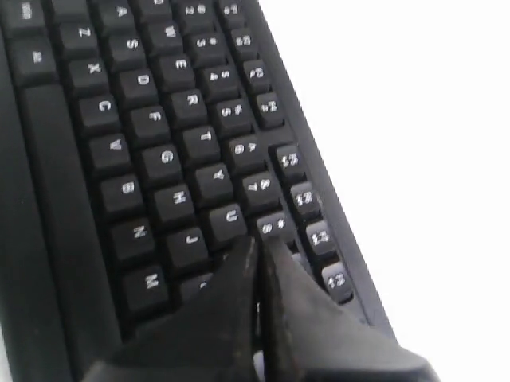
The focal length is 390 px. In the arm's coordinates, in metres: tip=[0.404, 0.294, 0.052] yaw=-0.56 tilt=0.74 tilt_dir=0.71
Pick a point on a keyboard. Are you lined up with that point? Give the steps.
Keyboard: pixel (156, 139)
Spot straight below the gripper: (227, 292)
Error right in the image ≈ -0.034 m
Error up in the image ≈ 0.064 m
Image right, in the arm's axes = (cos(yaw), sin(yaw)) = (cos(-0.56), sin(-0.56)) = (0.847, -0.531)
Image up, in the arm's axes = (-sin(yaw), cos(yaw)) = (0.531, 0.847)
Move = error right · image right + error up · image up = -0.034 · (0.847, -0.531) + 0.064 · (0.531, 0.847) = (0.005, 0.072) m
New position = tip + move = (0.404, 0.294) + (0.005, 0.072) = (0.409, 0.366) m
Distance to move = √(0.005² + 0.072²) = 0.072 m
Lined up (within 0.02 m)? 0.072 ≥ 0.02, so no
